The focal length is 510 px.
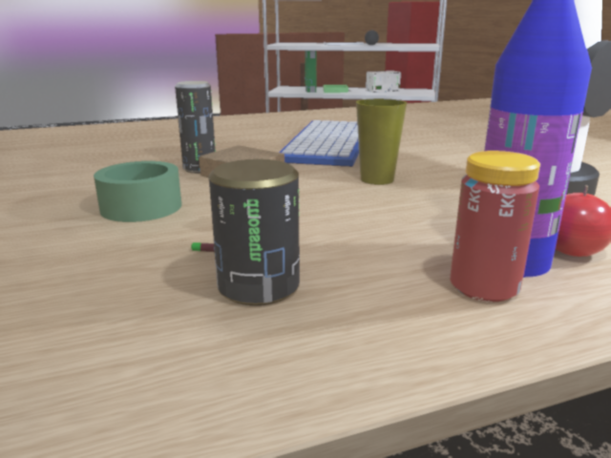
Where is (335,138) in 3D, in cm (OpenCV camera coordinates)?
(5.5, -16.5, 94.4)

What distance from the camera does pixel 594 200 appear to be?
499 millimetres

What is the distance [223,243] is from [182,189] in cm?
33.3

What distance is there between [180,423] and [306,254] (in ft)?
0.816

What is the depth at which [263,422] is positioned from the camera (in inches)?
12.26

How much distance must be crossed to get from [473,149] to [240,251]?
65.5 cm

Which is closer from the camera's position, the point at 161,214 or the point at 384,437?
the point at 384,437

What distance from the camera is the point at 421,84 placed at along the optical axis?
2.710 metres

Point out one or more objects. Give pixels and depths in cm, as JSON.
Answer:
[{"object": "keyboard", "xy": [324, 144], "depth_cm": 90.2}, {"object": "cup", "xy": [379, 138], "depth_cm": 71.0}, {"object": "can", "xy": [195, 122], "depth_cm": 76.5}]

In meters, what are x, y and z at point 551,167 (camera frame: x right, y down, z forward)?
(0.210, -0.053, 0.441)

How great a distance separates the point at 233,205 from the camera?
0.399 m

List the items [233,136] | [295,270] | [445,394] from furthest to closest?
[233,136] → [295,270] → [445,394]

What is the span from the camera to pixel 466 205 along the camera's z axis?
42.1 centimetres

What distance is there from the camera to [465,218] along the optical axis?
42.5 centimetres

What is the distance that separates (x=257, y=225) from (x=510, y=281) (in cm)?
21.4

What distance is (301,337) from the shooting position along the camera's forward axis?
393 millimetres

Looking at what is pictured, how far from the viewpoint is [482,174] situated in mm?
403

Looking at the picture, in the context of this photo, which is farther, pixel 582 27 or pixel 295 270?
pixel 582 27
